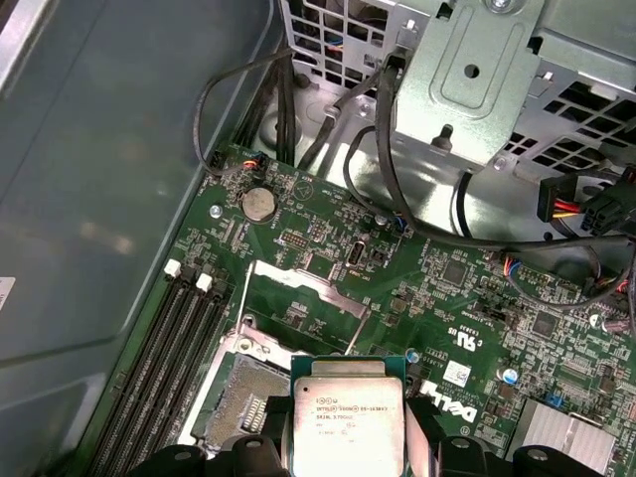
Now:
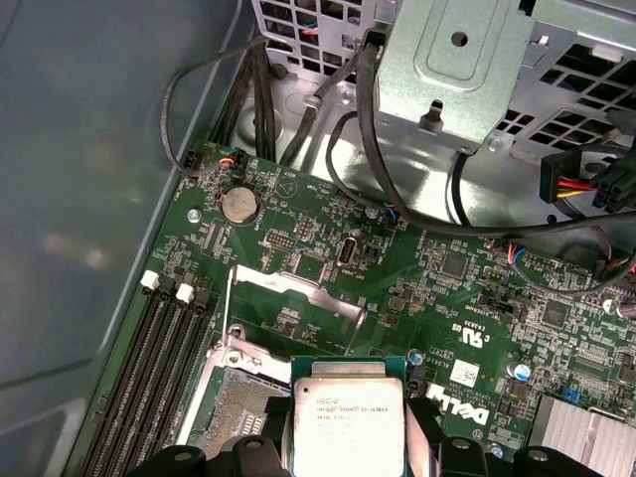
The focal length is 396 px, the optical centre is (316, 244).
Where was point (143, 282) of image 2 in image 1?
[166, 270]
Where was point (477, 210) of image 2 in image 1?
[479, 223]
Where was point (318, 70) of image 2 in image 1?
[339, 82]
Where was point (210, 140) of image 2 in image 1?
[234, 142]
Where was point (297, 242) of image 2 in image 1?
[310, 242]
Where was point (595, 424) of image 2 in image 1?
[574, 428]
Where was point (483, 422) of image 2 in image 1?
[471, 420]
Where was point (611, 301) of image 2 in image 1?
[597, 316]
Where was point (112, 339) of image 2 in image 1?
[133, 320]
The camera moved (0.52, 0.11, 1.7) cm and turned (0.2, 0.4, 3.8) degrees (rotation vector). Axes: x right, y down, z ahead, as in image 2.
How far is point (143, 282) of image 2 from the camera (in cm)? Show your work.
Match in image 1: (166, 270)
Lens distortion: small
Without the rotation = (166, 270) rotated by (-0.2, -0.4, -3.8) degrees = (165, 281)
Shift in x = 165 - 143 = 22 px
Pixels from centre = 165 - 316 = -151 px
Depth = (focal length * move right - pixels from centre * move ahead) / shift = (396 * 0.52 - (-151) * 1.7) / 22 = (205.92 - (-256.7)) / 22 = 462.62 / 22 = 21.0 cm
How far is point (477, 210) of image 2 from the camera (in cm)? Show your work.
Match in image 1: (479, 223)
Lens distortion: small
Without the rotation = (479, 223) rotated by (-0.2, -0.4, -3.8) degrees = (474, 214)
Shift in y = 214 - 210 = 4 px, too small to triangulate
Depth by eye ~ 23.1 cm
